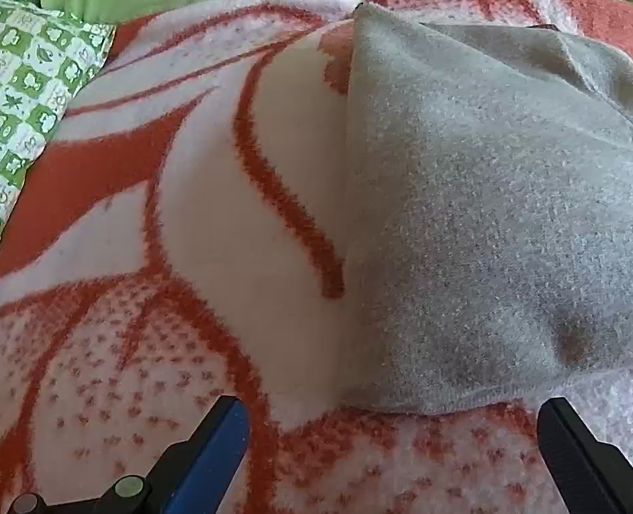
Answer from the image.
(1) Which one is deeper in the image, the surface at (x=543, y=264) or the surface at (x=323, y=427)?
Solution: Between the surface at (x=543, y=264) and the surface at (x=323, y=427), the one that lies farther from the camera is the surface at (x=323, y=427).
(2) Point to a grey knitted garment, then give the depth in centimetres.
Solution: (x=508, y=214), 15.0 cm
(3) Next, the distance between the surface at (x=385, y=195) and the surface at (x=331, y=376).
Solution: Measured point to point, the surface at (x=385, y=195) and the surface at (x=331, y=376) are 8.4 cm apart.
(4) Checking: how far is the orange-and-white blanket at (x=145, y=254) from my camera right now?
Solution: The depth of the orange-and-white blanket at (x=145, y=254) is 26.0 cm.
